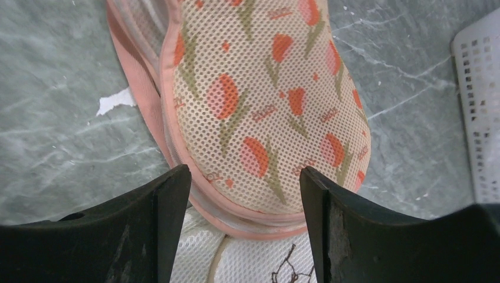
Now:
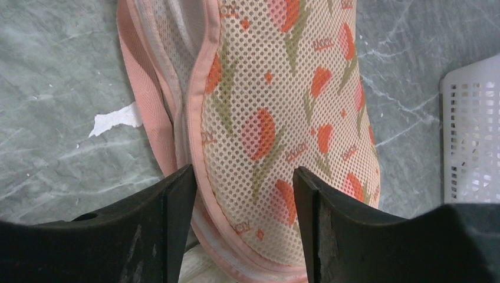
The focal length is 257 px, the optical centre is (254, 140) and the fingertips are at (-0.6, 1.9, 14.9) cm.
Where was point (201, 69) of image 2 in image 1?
[168, 46]
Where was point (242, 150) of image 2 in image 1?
[208, 111]
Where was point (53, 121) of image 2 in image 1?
[68, 104]
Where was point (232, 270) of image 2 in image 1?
[216, 222]
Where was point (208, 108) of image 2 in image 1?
[176, 78]
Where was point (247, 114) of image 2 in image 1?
[210, 80]
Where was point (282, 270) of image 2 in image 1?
[254, 216]
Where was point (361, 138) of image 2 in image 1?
[343, 101]
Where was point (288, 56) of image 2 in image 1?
[242, 27]
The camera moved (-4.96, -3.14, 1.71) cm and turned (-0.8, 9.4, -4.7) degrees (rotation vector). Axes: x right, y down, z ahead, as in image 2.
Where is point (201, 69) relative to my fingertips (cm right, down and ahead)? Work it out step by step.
Same point in image 1: (168, 46)
Lens distortion: small
With the camera's turn undone = (168, 46) rotated by (0.8, -9.4, 4.7) degrees = (126, 26)
Disparity in x = 126 - 201 = -75 px
Pixels from centre = 126 - 254 = -128 px
Depth = (focal length × move right - pixels from centre × move ahead) / disparity = (257 × (-4.96) - (-128) × 1.71) / (-75) = (-1274.72 - (-218.88)) / (-75) = -1055.84 / (-75) = 14.1 cm
Right of the camera = (x - centre x) × depth / focal length = (201 - 254) × 14.1 / 257 = -2.9 cm
Down from the camera = (y - centre y) × depth / focal length = (69 - 140) × 14.1 / 257 = -3.9 cm
Offset = (right, down, depth) - fingertips = (-2.9, -3.9, 14.1) - (-0.6, 1.9, 14.9) = (-2.3, -5.8, -0.8) cm
Between the fingers? no
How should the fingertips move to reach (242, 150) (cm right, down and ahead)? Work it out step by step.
Same point in image 1: (208, 111)
Lens distortion: small
With the camera's turn undone = (208, 111) rotated by (0.8, -9.4, 4.7) degrees = (166, 100)
Disparity in x = 166 - 242 = -76 px
Pixels from centre = 166 - 254 = -88 px
Depth = (focal length × move right - pixels from centre × move ahead) / disparity = (257 × (-4.96) - (-88) × 1.71) / (-76) = (-1274.72 - (-150.48)) / (-76) = -1124.24 / (-76) = 14.8 cm
Right of the camera = (x - centre x) × depth / focal length = (242 - 254) × 14.8 / 257 = -0.7 cm
Down from the camera = (y - centre y) × depth / focal length = (150 - 140) × 14.8 / 257 = 0.6 cm
Offset = (right, down, depth) - fingertips = (-0.7, 0.6, 14.8) - (-0.6, 1.9, 14.9) = (-0.1, -1.3, -0.1) cm
Between the fingers? maybe
